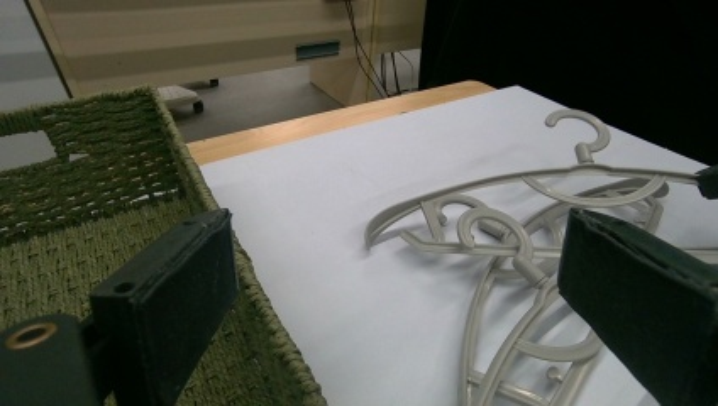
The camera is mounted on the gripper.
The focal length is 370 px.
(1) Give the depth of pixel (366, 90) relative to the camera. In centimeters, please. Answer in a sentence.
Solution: The range from the camera to pixel (366, 90) is 181.3 cm.
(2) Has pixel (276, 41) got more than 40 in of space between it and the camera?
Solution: Yep.
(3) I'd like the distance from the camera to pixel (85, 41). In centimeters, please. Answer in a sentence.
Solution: From where the picture was taken, pixel (85, 41) is about 111.7 cm away.
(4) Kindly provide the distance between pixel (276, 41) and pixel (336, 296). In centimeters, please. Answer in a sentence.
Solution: distance from pixel (276, 41) to pixel (336, 296) is roughly 137.5 cm
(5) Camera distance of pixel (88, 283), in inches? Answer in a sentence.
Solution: Measured from the camera, pixel (88, 283) is 11.2 in away.
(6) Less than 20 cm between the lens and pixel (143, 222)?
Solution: Nope.
